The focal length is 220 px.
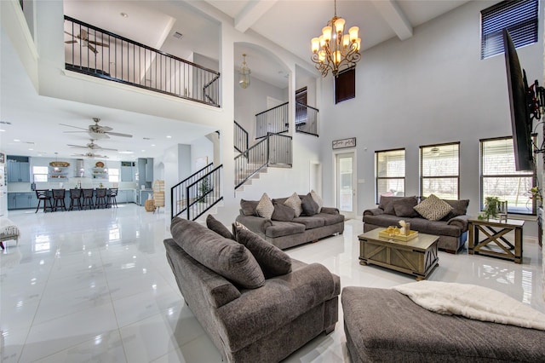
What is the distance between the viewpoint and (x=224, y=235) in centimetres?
199

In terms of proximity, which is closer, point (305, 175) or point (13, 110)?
point (13, 110)

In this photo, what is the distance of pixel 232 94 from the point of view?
18.9 feet

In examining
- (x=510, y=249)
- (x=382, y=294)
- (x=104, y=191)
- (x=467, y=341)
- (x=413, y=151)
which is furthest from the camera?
(x=104, y=191)

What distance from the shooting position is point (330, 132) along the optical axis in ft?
26.1

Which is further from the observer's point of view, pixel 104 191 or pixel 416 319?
pixel 104 191

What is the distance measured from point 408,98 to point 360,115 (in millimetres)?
1369

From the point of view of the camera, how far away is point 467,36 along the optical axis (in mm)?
5188

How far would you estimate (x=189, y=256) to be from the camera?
6.00 ft

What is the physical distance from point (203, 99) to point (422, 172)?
269 inches

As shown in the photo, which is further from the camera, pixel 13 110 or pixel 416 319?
pixel 13 110

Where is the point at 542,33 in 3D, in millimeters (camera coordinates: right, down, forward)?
(5398, -2959, 4414)

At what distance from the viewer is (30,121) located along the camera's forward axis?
16.2 feet

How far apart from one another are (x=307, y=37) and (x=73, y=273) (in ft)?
25.1

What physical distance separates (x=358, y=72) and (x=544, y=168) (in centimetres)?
698

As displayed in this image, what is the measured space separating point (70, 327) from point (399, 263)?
376 cm

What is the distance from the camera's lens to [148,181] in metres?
12.4

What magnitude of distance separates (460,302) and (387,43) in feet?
24.5

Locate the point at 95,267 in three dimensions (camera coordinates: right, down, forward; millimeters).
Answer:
(-2767, 1340, 3451)

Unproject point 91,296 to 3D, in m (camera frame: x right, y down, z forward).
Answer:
(-2.12, 1.34, 2.58)

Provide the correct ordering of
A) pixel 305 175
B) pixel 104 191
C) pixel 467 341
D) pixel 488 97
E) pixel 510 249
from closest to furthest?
pixel 467 341 < pixel 510 249 < pixel 488 97 < pixel 305 175 < pixel 104 191

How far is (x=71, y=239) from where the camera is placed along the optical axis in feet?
16.8

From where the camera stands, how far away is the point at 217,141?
6.33m
